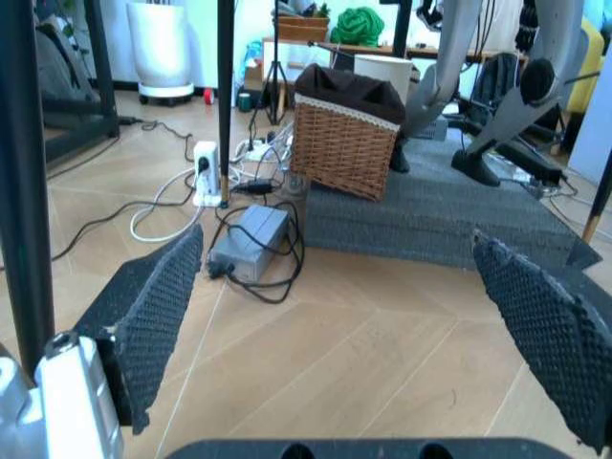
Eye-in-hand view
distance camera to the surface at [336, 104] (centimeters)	85.4
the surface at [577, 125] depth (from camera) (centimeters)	182.0
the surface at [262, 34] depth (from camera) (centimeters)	239.4
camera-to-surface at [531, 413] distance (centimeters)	57.5
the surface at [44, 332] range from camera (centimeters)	36.2
